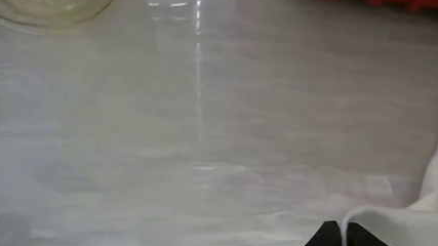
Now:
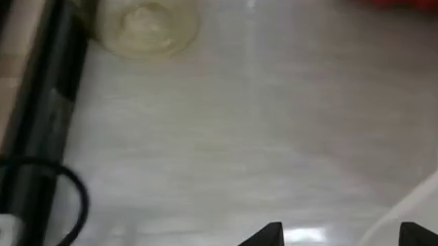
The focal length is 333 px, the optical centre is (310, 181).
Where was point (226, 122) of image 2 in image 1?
[145, 101]
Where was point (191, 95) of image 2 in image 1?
[102, 70]
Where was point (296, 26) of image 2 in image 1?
[234, 3]
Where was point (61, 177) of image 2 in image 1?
out of view
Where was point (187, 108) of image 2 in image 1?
[95, 83]
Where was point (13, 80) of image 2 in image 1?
out of view
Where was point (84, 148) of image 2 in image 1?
out of view
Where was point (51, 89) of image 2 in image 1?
out of view
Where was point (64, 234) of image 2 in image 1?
out of view
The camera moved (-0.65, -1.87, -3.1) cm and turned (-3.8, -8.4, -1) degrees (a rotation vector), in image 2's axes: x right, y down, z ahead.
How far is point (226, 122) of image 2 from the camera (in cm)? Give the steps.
In image 1: (145, 101)
Lens distortion: small
Without the rotation = (145, 101) rotated by (3.8, 8.4, 1) degrees = (201, 80)
Parallax in y = 80 − 122 = -42 px
Pixels from centre = 80 − 181 = -101 px
Depth = (focal length × move down − pixels from centre × move ahead) ÷ parallax = (333 × (-1.87) − (-101) × (-3.1)) ÷ (-42) = (-622.71 − 313.1) ÷ (-42) = -935.81 ÷ (-42) = 22.3 cm
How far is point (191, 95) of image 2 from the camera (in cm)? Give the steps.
In image 1: (102, 70)
Lens distortion: small
Without the rotation = (102, 70) rotated by (3.8, 8.4, 1) degrees = (163, 51)
Parallax in y = 51 − 95 = -44 px
Pixels from centre = 51 − 181 = -130 px
Depth = (focal length × move down − pixels from centre × move ahead) ÷ parallax = (333 × (-1.87) − (-130) × (-3.1)) ÷ (-44) = (-622.71 − 403) ÷ (-44) = -1025.71 ÷ (-44) = 23.3 cm
